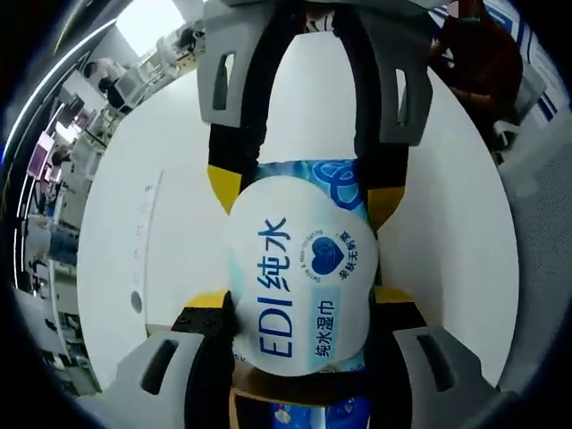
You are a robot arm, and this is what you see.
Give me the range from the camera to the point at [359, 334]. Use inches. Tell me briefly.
Depth: 2.8 inches.
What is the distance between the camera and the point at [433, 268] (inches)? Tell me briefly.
The camera is 5.9 inches from the point at [433, 268].
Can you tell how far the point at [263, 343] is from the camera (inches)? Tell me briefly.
Around 3.0 inches.
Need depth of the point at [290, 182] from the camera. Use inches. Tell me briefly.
Maybe 3.8 inches.
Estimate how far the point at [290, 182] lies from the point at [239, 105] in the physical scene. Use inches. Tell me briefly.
Best guess: 1.8 inches.
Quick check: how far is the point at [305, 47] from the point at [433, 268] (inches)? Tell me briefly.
Looks like 19.9 inches.
